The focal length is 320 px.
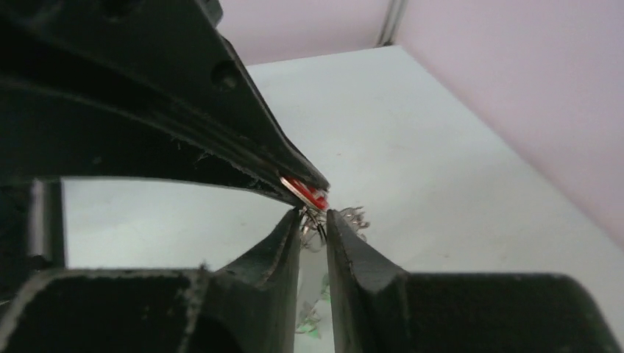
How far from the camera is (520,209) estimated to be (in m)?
0.50

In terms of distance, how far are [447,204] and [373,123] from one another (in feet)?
0.63

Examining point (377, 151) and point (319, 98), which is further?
point (319, 98)

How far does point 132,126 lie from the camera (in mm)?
70

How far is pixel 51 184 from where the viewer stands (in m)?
0.41

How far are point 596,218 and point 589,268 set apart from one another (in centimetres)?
10.7

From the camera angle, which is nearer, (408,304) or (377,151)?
(408,304)

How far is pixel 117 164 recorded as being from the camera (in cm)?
7.3

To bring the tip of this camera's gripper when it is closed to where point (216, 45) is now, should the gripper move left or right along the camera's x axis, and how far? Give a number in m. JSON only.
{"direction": "left", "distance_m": 0.022}

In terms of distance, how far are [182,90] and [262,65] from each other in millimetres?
607

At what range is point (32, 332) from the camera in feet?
0.10

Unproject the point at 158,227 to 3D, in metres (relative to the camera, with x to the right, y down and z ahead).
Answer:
(-0.193, 0.062, 0.391)

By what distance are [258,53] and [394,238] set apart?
1.658 feet

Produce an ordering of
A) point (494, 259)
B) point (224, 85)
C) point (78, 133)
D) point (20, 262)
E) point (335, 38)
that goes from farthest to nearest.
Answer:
1. point (335, 38)
2. point (494, 259)
3. point (20, 262)
4. point (224, 85)
5. point (78, 133)

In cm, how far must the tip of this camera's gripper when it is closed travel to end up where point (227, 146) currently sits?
6.7

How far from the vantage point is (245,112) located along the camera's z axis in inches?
3.54

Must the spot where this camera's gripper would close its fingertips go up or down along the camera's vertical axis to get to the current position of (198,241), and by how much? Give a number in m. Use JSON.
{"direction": "down", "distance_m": 0.061}

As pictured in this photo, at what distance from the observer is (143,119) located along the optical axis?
7.0 cm

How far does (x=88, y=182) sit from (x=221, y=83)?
0.44 meters

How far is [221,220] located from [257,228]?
48 mm

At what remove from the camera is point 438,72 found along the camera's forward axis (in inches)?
27.89

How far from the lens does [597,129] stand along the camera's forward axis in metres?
0.48

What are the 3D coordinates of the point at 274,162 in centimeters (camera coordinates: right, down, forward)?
(-1.4, -0.5, 11.0)

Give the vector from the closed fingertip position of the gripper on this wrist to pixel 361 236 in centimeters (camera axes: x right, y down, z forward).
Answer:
(6.3, 6.1, 27.3)

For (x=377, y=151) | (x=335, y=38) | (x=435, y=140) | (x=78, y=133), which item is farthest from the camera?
(x=335, y=38)

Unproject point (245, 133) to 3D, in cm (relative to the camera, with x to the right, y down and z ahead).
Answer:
(-2.1, -1.3, 9.5)

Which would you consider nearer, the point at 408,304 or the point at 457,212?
the point at 408,304
